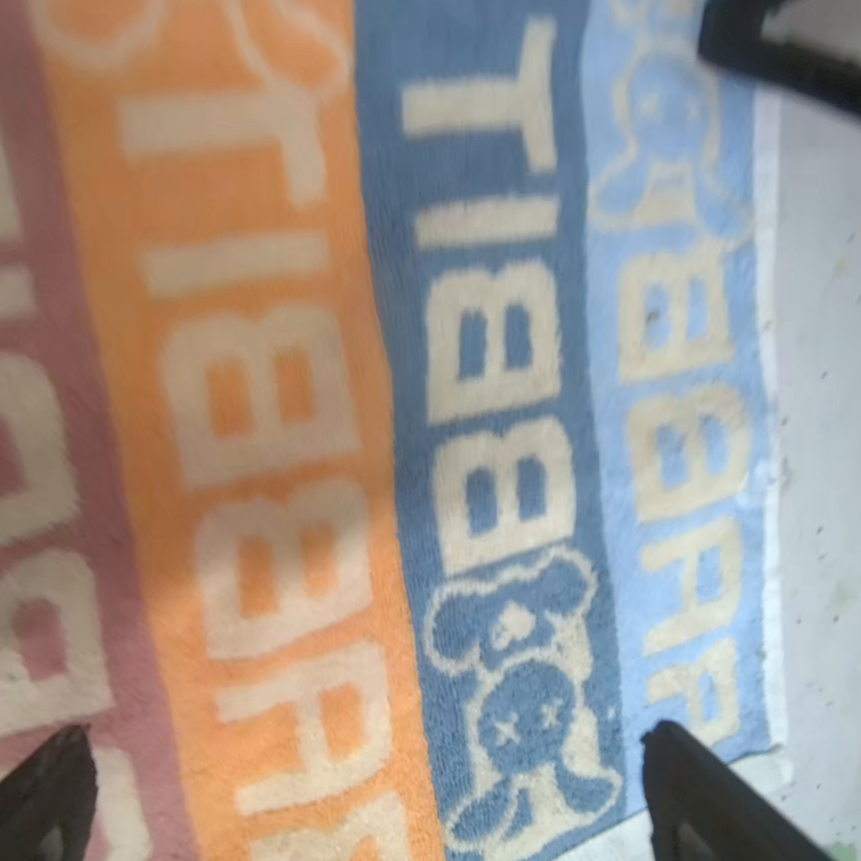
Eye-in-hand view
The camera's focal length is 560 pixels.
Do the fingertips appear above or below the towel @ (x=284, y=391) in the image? below
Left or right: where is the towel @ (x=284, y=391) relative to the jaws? left
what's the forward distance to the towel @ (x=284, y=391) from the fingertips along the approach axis approximately 6.4 centimeters
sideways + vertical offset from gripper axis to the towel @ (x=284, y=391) 1.9 centimeters left, 3.7 centimeters up
